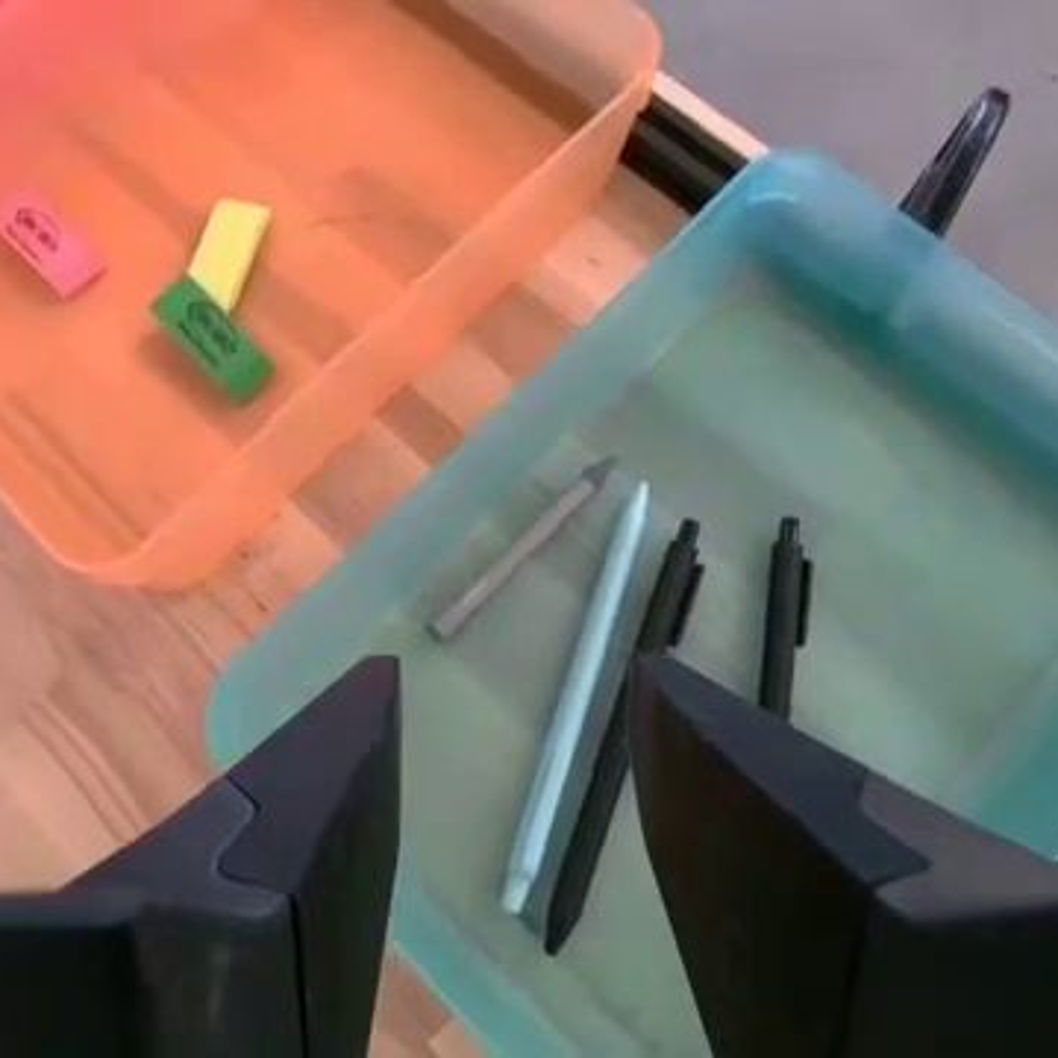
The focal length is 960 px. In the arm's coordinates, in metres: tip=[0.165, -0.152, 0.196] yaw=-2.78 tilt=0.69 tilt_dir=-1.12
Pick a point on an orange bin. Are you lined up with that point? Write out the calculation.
Orange bin: at (362, 239)
Where the gripper would land if lowered vertically: (512, 797)
Error right in the picture ≈ -0.054 m
Error up in the picture ≈ 0.208 m
Picture right, in the arm's axes = (cos(yaw), sin(yaw)) = (cos(-2.78), sin(-2.78)) = (-0.935, -0.354)
Picture up, in the arm's axes = (-sin(yaw), cos(yaw)) = (0.354, -0.935)
Move = error right × picture right + error up × picture up = -0.054 × (-0.935, -0.354) + 0.208 × (0.354, -0.935) = (0.124, -0.175) m
Target = tip + move = (0.165, -0.152) + (0.124, -0.175) = (0.289, -0.327) m
Length of the move = √(0.124² + (-0.175)²) = 0.214 m
Lined up (within 0.02 m)? 0.214 ≥ 0.02, so no
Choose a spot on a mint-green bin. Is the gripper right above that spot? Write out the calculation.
Mint-green bin: at (947, 559)
Where the gripper would land if lowered vertically: (512, 797)
Error right in the picture ≈ 0.149 m
Error up in the picture ≈ 0.078 m
Picture right, in the arm's axes = (cos(yaw), sin(yaw)) = (cos(-2.78), sin(-2.78)) = (-0.935, -0.354)
Picture up, in the arm's axes = (-sin(yaw), cos(yaw)) = (0.354, -0.935)
Move = error right × picture right + error up × picture up = 0.149 × (-0.935, -0.354) + 0.078 × (0.354, -0.935) = (-0.112, -0.126) m
Target = tip + move = (0.165, -0.152) + (-0.112, -0.126) = (0.053, -0.278) m
Length of the move = √((-0.112)² + (-0.126)²) = 0.169 m
Lined up (within 0.02 m)? 0.169 ≥ 0.02, so no
